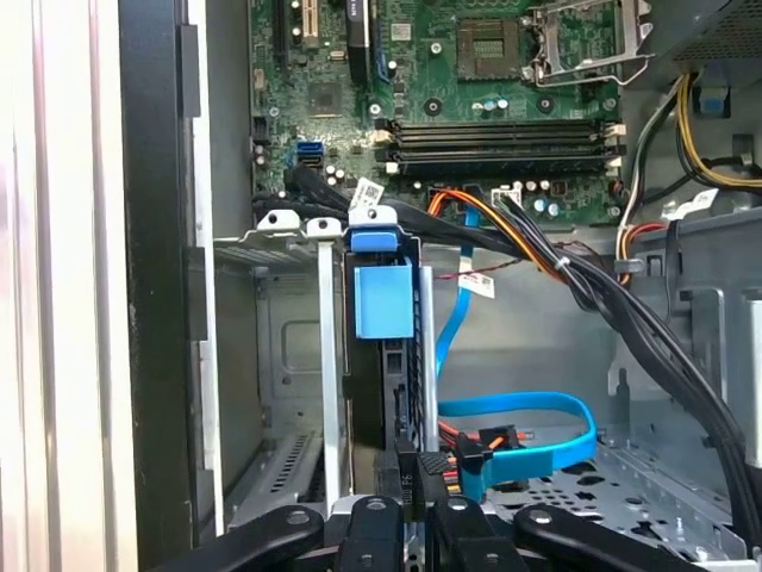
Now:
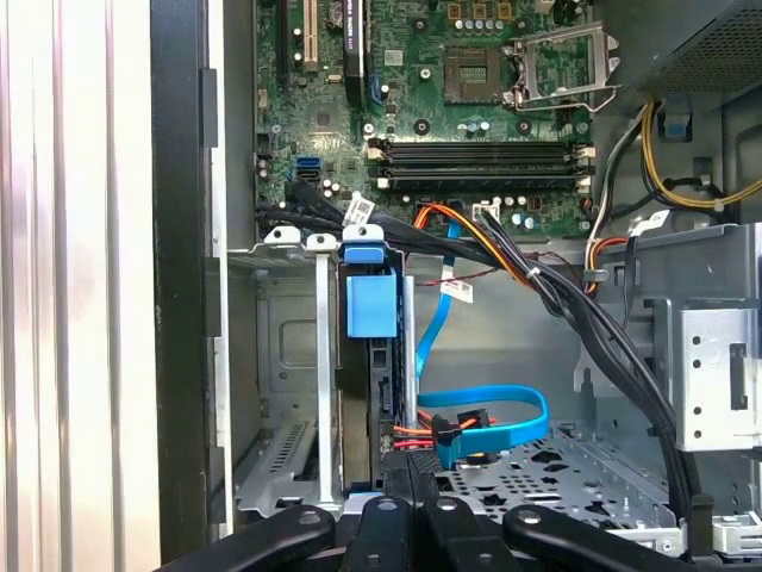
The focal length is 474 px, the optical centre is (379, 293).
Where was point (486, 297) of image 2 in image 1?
[508, 292]
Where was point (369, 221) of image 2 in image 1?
[379, 204]
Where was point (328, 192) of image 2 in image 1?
[331, 179]
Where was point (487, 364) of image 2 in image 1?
[508, 365]
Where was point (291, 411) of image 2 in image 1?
[295, 420]
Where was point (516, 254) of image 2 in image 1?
[542, 242]
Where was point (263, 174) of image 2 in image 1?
[261, 161]
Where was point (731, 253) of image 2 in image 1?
out of view
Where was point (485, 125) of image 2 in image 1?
[502, 103]
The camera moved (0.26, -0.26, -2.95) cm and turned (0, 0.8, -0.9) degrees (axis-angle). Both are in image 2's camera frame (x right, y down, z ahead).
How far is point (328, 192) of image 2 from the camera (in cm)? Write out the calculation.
Match in image 1: (331, 179)
Lens distortion: small
Corrected for the turn = (331, 179) rotated by (0, -0.8, 0.9) degrees = (326, 178)
Parallax in y = 178 − 192 = -14 px
Pixels from centre = 178 − 293 = -115 px
Depth = (focal length × move down − pixels from centre × move ahead) / parallax = (474 × (-0.26) − (-115) × (-2.95)) / (-14) = (-123.24 − 339.25) / (-14) = -462.49 / (-14) = 33.0 cm
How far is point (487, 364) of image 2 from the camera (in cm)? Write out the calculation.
Match in image 1: (508, 365)
Lens distortion: small
Corrected for the turn = (508, 365) rotated by (0, -0.8, 0.9) degrees = (500, 367)
Parallax in x = 500 − 487 = 13 px
Pixels from centre = 500 − 379 = 121 px
Depth = (focal length × move right − pixels from centre × move ahead) / parallax = (474 × 0.26 − 121 × (-2.95)) / 13 = (123.24 − (-356.95)) / 13 = 480.19 / 13 = 36.9 cm
